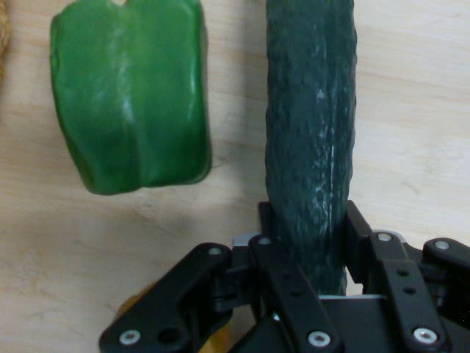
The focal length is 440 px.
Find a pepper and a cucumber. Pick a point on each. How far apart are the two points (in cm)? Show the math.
Pepper: at (128, 95), depth ≈ 17.2 cm
Cucumber: at (311, 147), depth ≈ 17.0 cm
Gap across the image ≈ 7.3 cm
Depth gap = 17.2 - 17.0 = 0.2 cm
Total distance = sqrt(gap across the image^2 + depth gap^2) = sqrt(7.3^2 + 0.2^2) = 7.3 cm
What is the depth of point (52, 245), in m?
0.230
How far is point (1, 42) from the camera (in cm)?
19.9
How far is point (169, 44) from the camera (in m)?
0.172
